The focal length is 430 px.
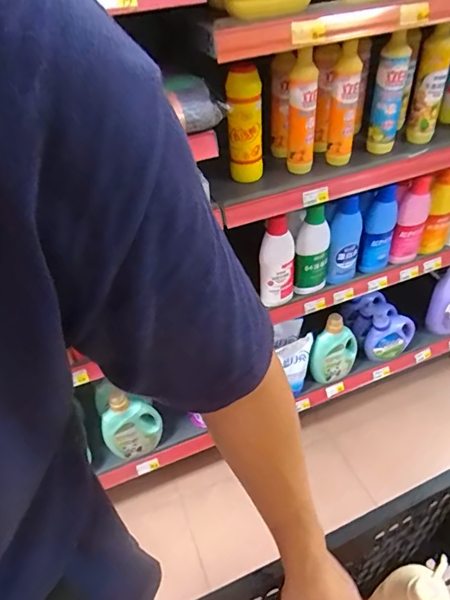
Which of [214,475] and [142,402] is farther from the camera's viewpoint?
[214,475]

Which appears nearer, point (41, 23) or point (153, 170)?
point (41, 23)

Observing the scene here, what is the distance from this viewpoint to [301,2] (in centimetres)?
70.5

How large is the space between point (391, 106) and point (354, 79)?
0.360ft

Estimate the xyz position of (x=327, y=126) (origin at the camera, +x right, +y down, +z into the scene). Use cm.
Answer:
(22.1, -37.5, 93.8)

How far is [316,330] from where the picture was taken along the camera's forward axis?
1.27 meters

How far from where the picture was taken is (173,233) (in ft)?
0.69

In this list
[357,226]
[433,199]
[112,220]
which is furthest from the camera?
[433,199]

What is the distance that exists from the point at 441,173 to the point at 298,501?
3.343ft

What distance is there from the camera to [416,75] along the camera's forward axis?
3.370ft

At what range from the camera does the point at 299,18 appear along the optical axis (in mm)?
692

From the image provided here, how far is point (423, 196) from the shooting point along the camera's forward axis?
1.09 meters

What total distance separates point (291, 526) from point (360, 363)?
1124 mm

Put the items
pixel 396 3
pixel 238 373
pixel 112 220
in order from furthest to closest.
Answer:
pixel 396 3 > pixel 238 373 > pixel 112 220

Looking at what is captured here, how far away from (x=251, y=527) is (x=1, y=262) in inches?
50.36

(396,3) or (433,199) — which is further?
(433,199)

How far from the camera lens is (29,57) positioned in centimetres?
14.4

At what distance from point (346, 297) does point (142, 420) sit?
0.64 meters

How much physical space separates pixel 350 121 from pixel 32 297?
0.89 m

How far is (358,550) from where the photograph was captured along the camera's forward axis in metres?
0.56

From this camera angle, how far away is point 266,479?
0.38m

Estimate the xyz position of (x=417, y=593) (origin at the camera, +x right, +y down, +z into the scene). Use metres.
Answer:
(0.204, 0.310, 0.458)

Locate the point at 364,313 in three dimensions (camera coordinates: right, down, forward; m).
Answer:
(0.435, 0.043, 1.353)
